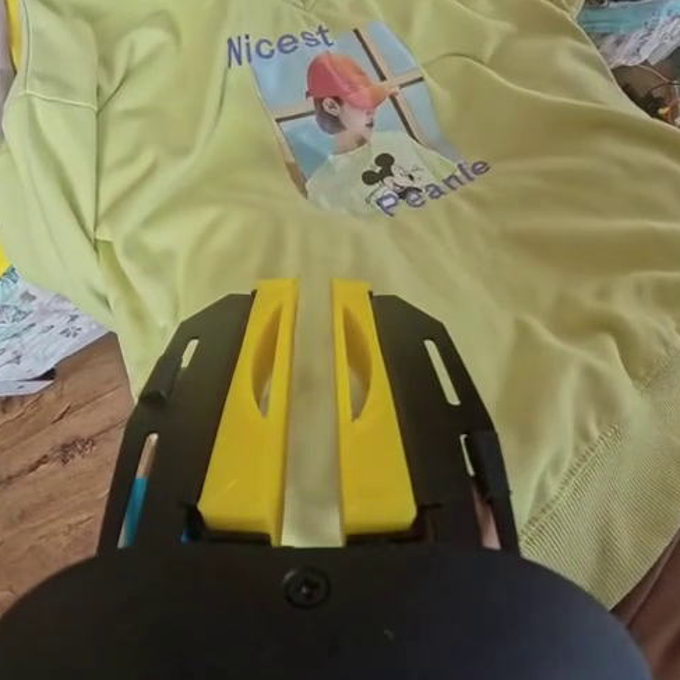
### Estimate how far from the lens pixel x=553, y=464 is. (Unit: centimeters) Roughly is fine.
20

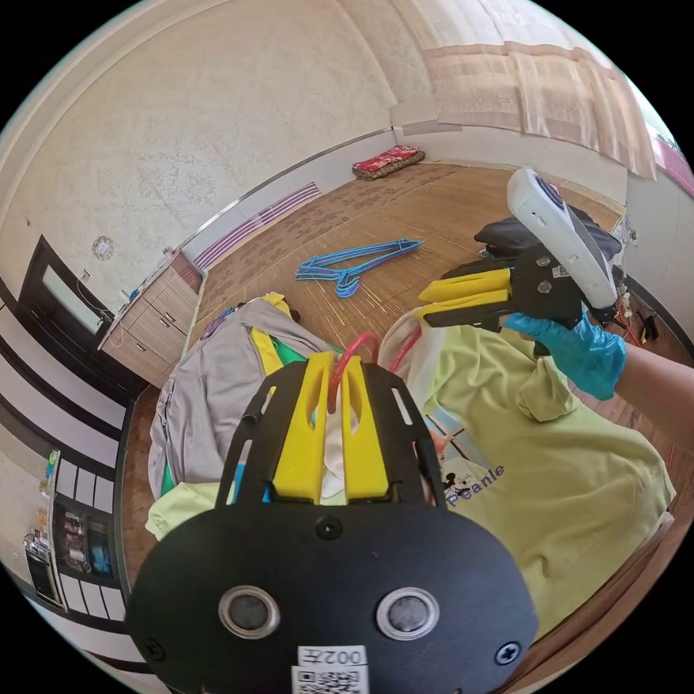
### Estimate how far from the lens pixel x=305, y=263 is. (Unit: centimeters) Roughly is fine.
84

